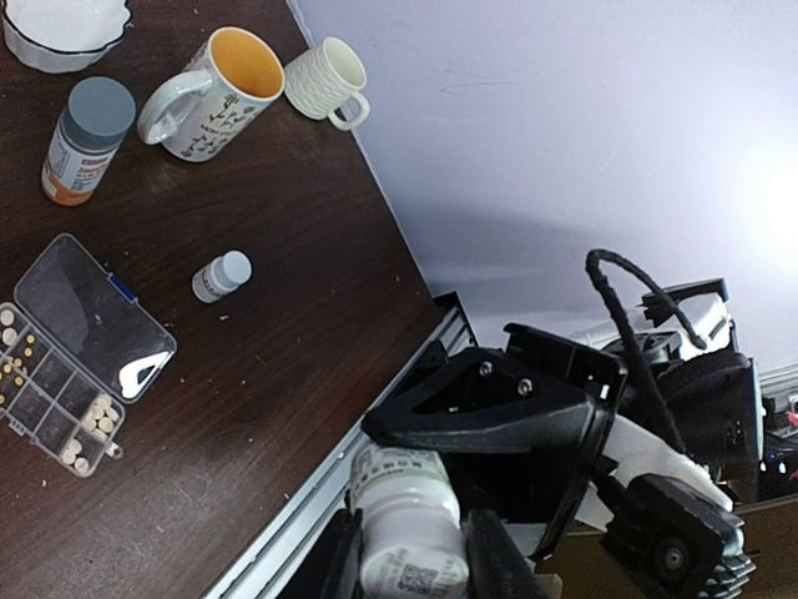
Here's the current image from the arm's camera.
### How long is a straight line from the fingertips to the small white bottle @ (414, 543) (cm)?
1.4 cm.

